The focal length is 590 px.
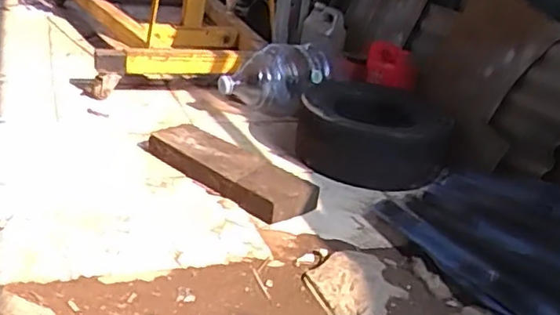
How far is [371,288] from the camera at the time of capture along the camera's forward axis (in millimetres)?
1136

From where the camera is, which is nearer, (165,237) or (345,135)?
(165,237)

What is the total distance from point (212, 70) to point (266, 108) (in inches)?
9.23

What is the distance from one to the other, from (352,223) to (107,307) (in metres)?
0.602

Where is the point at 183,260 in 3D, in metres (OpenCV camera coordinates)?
(-0.194, 0.206, 1.187)

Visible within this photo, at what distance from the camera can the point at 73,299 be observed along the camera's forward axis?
1.033m

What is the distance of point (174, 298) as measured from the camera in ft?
3.544

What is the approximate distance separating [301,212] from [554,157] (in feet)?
1.983

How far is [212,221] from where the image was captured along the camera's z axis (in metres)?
1.358

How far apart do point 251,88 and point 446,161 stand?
2.274 feet

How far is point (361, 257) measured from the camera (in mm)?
1239

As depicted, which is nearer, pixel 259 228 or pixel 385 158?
pixel 259 228

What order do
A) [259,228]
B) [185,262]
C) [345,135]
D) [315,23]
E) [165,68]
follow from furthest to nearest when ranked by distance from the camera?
[315,23] → [165,68] → [345,135] → [259,228] → [185,262]

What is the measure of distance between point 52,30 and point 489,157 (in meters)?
2.052

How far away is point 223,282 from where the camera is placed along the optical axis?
1.142 meters

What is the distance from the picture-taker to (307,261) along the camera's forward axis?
1.235 m

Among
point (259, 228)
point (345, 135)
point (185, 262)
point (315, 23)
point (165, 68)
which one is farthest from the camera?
point (315, 23)

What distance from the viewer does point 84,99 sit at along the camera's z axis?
197.8cm

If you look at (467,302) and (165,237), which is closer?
(467,302)

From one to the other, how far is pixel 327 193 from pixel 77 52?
1444 mm

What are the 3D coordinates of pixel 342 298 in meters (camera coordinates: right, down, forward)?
(0.116, 0.263, 1.101)

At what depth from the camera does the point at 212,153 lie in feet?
5.046

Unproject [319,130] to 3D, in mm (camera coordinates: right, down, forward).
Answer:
(109, -75, 1638)
